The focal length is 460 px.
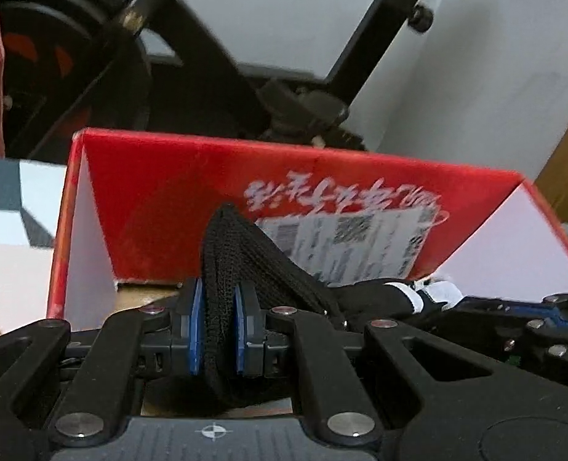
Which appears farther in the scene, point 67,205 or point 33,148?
point 33,148

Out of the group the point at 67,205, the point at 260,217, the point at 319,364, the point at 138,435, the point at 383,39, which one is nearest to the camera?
the point at 138,435

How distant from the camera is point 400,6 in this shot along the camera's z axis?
0.694m

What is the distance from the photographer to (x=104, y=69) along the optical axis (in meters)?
0.674

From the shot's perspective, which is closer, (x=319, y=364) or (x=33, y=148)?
(x=319, y=364)

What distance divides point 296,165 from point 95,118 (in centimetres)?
63.2

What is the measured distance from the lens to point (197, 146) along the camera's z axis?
0.718ft

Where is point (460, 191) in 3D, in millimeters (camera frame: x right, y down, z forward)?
(119, -24, 294)

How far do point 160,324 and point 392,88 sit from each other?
1.151m

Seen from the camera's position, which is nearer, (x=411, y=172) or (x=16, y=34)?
(x=411, y=172)

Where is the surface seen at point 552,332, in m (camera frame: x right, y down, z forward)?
(0.100, 0.039, 0.146)

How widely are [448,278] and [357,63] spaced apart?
539mm

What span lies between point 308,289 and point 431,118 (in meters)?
0.966

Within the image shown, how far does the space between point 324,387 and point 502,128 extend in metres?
0.842

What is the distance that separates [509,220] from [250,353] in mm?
272

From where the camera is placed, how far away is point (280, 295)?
154 mm

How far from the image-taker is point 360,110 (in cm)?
117.9

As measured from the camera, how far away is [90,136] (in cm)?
19.9

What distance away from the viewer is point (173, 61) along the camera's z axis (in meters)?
0.737

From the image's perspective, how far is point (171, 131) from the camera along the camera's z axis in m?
0.848

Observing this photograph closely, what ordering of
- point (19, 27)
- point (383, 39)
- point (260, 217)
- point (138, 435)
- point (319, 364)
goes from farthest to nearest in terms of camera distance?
point (383, 39) > point (19, 27) > point (260, 217) > point (319, 364) > point (138, 435)

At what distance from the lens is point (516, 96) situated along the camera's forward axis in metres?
0.741

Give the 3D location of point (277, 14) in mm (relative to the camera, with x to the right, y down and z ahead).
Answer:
(-3, -474, 937)
